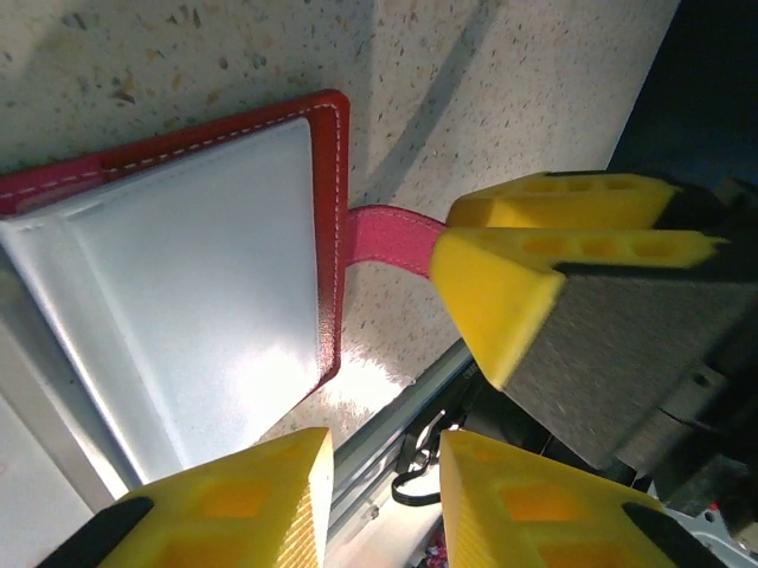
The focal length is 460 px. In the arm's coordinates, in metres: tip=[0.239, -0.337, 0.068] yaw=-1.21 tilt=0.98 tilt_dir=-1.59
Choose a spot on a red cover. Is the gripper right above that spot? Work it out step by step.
Red cover: pixel (27, 189)
Spot straight below the gripper: (230, 342)
Error right in the image: about -0.018 m
Error up in the image: about 0.052 m
Image right, in the arm's axes = (cos(yaw), sin(yaw)) = (cos(-1.21), sin(-1.21)) = (0.353, -0.936)
Image up, in the arm's axes = (-sin(yaw), cos(yaw)) = (0.936, 0.353)
Move = error right * image right + error up * image up = -0.018 * (0.353, -0.936) + 0.052 * (0.936, 0.353) = (0.042, 0.035) m
Goal = tip + move = (0.239, -0.337) + (0.042, 0.035) = (0.281, -0.302) m
Distance to move = sqrt(0.042^2 + 0.035^2) = 0.055 m
Lined up (within 0.02 m)? 0.055 >= 0.02, so no
